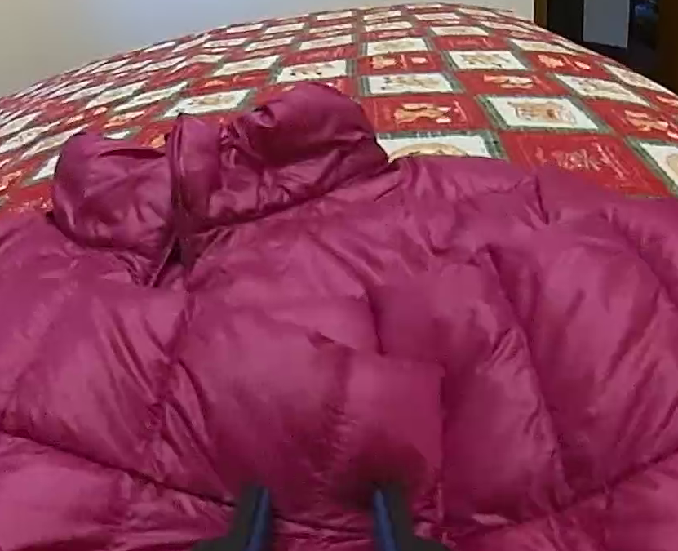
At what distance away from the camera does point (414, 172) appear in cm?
23.8

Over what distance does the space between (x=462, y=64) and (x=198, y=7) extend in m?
1.69

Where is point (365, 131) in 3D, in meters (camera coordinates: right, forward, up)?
(0.013, 0.248, 0.073)

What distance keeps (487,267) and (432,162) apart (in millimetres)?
95

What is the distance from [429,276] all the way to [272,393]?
69 mm

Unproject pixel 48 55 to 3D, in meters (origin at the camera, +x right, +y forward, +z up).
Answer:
(-1.223, 1.782, 1.032)

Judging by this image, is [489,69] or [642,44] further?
[642,44]

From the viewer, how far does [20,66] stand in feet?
5.84

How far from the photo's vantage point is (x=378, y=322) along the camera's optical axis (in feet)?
0.51

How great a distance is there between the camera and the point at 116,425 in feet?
0.39

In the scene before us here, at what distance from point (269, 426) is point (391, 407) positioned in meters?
0.03

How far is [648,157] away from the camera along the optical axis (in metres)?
0.30

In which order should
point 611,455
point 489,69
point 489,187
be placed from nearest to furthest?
point 611,455 → point 489,187 → point 489,69

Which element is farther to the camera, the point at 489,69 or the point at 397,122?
the point at 489,69

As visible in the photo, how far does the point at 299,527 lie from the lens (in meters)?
0.11

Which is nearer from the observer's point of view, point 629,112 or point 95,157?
point 95,157

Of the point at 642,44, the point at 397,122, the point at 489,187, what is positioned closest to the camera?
the point at 489,187

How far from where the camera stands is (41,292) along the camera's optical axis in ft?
0.49

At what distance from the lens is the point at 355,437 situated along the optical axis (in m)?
0.12

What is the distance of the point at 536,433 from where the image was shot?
11.4 cm

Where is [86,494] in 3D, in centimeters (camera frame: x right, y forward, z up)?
(-6.5, 10.7, -5.3)

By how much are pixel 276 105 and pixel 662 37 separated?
2.72m

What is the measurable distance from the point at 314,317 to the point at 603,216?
0.11m
